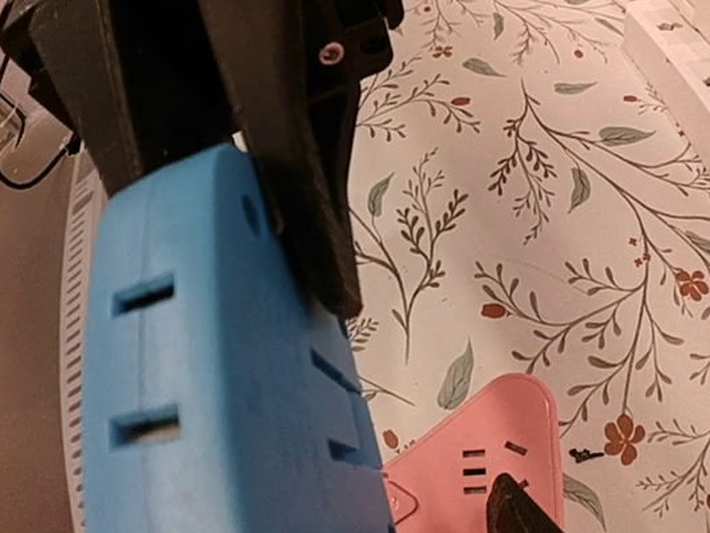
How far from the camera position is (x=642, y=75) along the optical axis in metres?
0.216

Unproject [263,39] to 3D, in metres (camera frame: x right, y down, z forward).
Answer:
(-0.014, -0.034, 0.063)

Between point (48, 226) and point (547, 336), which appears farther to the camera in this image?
point (48, 226)

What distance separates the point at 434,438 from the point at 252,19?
137 mm

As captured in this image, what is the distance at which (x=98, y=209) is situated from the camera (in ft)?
1.135

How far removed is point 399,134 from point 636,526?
23.1 centimetres

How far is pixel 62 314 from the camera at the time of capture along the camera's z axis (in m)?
0.303

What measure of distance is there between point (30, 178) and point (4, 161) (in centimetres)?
16.9

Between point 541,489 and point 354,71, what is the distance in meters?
0.135

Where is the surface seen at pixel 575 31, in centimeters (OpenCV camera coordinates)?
(14.5, -15.6, 25.0)

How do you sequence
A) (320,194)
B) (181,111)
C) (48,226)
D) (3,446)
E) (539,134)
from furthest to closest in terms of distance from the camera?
(48,226)
(3,446)
(539,134)
(181,111)
(320,194)

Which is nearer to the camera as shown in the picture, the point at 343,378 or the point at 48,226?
the point at 343,378

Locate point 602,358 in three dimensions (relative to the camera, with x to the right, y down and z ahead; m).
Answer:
(0.100, 0.037, 0.164)

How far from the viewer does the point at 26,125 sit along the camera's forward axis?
0.563 metres

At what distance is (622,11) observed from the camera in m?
0.245

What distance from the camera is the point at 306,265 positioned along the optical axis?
6.3cm

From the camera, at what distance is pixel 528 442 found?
0.135 m

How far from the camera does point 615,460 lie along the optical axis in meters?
0.144

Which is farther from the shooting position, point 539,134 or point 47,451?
point 47,451

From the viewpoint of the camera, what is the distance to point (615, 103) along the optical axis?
0.703 feet

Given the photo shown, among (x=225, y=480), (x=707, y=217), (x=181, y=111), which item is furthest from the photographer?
(x=707, y=217)

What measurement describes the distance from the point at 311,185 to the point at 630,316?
0.162 m

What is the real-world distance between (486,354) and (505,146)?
11.2 centimetres
